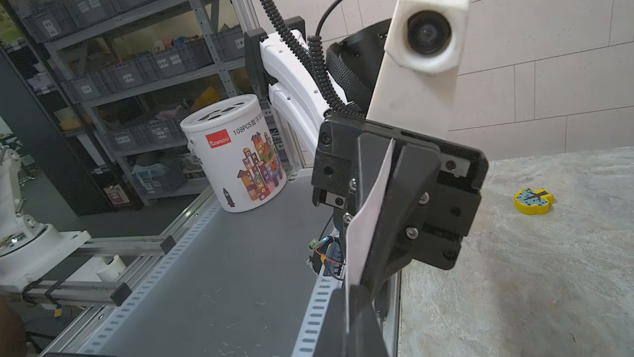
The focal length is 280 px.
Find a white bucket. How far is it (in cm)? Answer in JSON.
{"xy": [226, 131], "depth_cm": 62.3}
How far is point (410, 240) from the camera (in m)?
0.165
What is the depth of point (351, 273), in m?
0.113
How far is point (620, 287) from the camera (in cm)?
34.0
